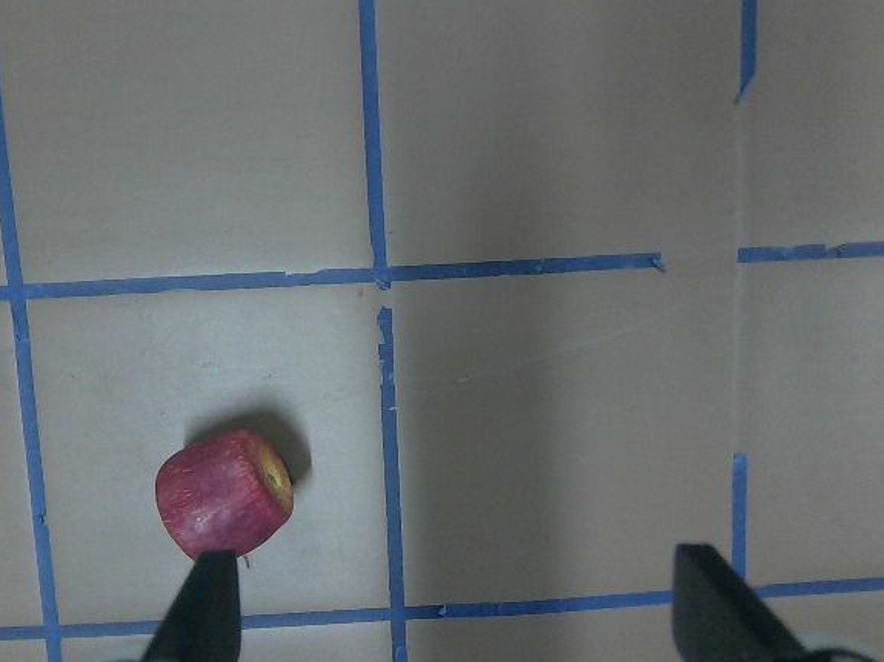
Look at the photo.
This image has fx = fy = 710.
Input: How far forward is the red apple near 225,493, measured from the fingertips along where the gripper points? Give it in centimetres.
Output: 26.9 cm
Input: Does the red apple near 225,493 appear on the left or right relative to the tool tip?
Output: Left
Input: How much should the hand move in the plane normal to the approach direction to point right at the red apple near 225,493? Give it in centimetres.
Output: Left 11.8 cm, down 8.7 cm
